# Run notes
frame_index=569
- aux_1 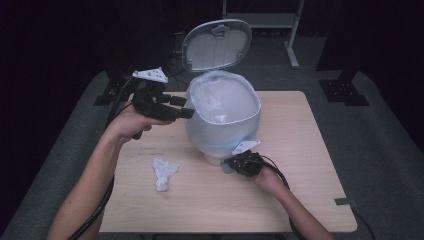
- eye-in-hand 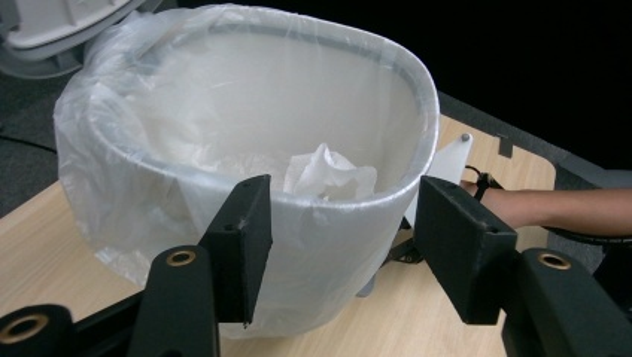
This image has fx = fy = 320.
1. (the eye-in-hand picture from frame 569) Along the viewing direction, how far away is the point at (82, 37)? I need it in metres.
0.178 metres.
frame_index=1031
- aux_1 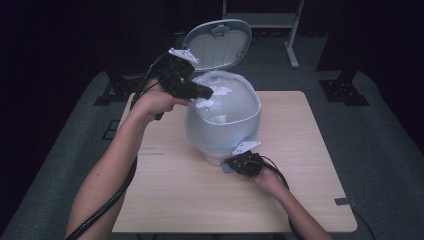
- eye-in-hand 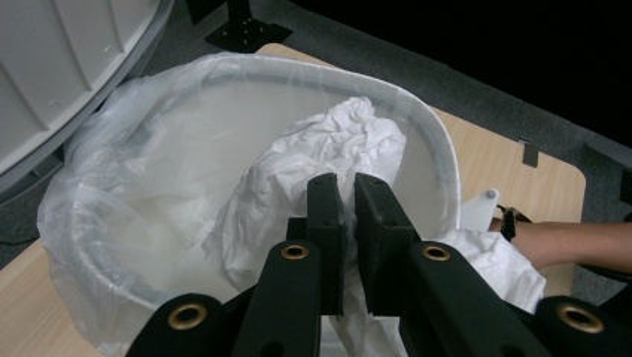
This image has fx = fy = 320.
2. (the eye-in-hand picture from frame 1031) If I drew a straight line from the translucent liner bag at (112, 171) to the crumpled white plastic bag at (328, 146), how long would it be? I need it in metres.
0.129 metres.
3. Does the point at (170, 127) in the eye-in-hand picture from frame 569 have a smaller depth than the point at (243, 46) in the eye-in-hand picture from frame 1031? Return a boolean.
True
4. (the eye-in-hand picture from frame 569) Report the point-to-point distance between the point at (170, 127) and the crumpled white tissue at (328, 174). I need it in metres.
0.129 metres.
